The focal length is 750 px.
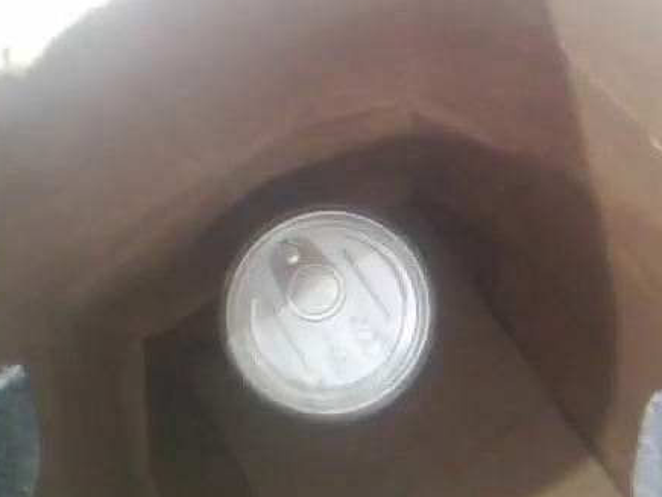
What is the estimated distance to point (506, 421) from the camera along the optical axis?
34.2 cm

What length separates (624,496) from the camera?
326 millimetres

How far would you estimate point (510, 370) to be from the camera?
0.35 meters

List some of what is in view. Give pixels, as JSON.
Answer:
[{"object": "can", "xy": [327, 312]}]

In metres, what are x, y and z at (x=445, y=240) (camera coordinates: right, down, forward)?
(0.055, -0.004, 0.355)

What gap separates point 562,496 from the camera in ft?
1.09

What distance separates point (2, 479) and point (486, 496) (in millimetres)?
265

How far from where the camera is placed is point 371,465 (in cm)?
34.3

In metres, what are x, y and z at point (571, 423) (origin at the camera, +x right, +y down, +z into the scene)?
(0.108, 0.078, 0.337)

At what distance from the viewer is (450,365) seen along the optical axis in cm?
35.0

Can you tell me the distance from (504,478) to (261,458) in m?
0.11

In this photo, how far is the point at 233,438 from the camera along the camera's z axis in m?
0.35

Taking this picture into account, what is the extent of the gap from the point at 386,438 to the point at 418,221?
0.334 ft

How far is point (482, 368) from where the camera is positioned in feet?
1.14
